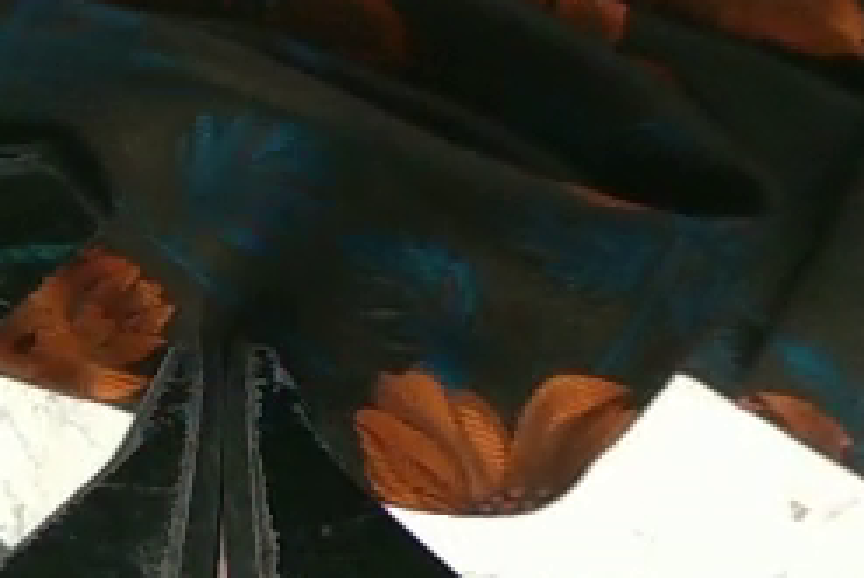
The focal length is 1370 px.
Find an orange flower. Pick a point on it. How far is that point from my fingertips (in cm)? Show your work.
Where the fingertips would meet: at (227, 374), depth ≈ 14.9 cm
Orange flower: at (442, 450), depth ≈ 15.0 cm
Forward = object depth − fingertip depth = 15.0 − 14.9 = 0.1 cm
Right of the fingertips ≈ 2.3 cm
Down from the fingertips ≈ 0.8 cm
Distance = √(forward² + right² + down²) = √(0.1² + 2.3² + 0.8²) = 2.4 cm
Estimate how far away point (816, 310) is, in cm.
15.2
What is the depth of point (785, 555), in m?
0.19
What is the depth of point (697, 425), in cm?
19.5
